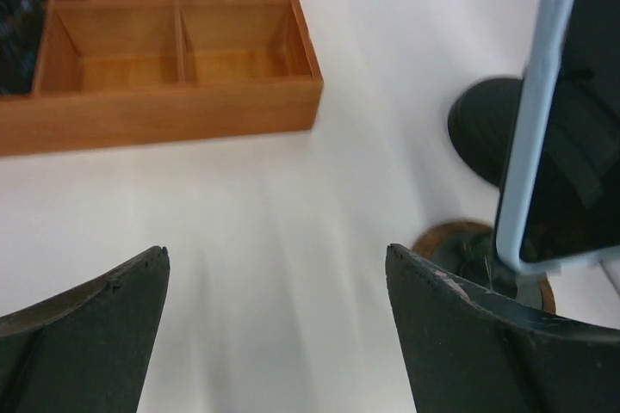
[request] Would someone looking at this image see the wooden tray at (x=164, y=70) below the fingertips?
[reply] no
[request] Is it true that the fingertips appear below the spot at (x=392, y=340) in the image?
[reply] no
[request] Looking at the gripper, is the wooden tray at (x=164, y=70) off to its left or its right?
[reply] left
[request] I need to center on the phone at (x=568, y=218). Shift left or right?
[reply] right
